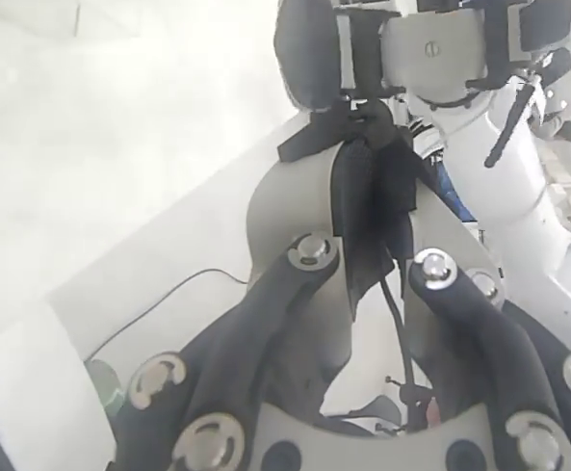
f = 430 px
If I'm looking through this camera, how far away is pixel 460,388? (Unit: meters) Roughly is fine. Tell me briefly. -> That's 0.08 meters.
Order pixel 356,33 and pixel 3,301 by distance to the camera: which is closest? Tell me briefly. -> Pixel 356,33 is closer.
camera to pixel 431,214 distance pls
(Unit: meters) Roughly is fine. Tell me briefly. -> 0.12 meters or so.
